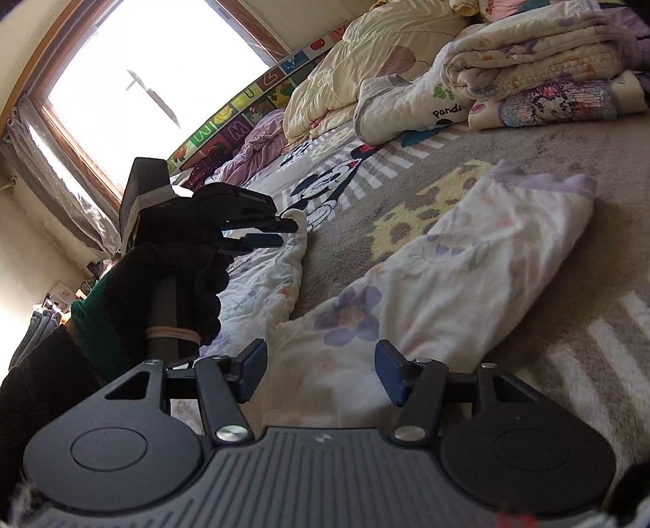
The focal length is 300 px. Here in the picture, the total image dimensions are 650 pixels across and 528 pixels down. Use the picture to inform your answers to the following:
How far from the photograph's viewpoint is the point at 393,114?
0.38 metres

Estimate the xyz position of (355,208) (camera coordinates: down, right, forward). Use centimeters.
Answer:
(-7.7, 4.1, 34.7)

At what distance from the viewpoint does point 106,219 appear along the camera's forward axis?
1.67m

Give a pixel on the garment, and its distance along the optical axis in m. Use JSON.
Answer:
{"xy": [447, 275], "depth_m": 0.145}

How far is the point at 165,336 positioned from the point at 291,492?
0.18 m

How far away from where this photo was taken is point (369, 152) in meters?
0.46

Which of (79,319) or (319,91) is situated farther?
(319,91)

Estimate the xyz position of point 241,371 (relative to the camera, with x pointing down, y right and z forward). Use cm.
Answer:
(3.2, -2.6, 9.4)

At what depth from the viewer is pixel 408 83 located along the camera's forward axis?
435 mm

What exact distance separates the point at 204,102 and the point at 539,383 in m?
2.01

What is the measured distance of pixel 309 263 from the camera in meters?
0.32

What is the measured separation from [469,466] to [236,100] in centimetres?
183.2

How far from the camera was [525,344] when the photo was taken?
0.382ft

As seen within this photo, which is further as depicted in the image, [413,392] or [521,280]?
[521,280]

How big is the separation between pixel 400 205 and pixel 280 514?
27.9cm

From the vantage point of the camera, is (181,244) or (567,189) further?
(181,244)

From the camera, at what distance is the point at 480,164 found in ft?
0.77

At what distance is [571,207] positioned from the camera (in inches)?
4.45
